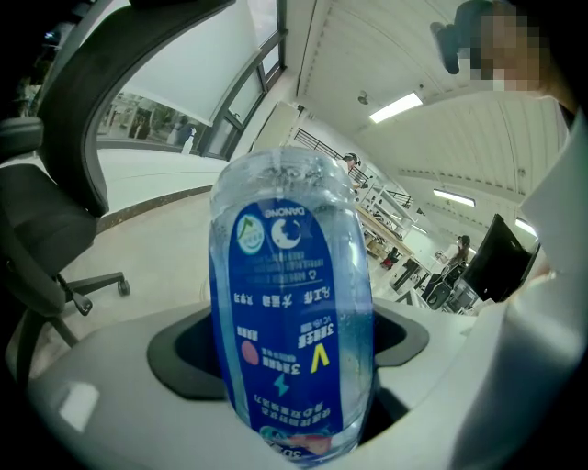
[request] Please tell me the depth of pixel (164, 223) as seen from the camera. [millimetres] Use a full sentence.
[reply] The range from the camera to pixel (164, 223) is 801 mm.
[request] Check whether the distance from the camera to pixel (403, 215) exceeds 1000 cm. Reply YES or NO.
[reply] NO.
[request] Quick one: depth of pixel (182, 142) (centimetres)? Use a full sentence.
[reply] Along the camera's viewing axis, pixel (182, 142) is 111.3 cm out.
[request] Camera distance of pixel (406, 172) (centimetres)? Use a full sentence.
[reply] In this image, the depth of pixel (406, 172) is roughly 347.6 cm.
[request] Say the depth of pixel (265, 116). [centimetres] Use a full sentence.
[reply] In this image, the depth of pixel (265, 116) is roughly 208.8 cm.
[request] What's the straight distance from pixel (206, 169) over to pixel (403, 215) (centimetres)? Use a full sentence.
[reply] The straight-line distance between pixel (206, 169) and pixel (403, 215) is 579.2 cm.
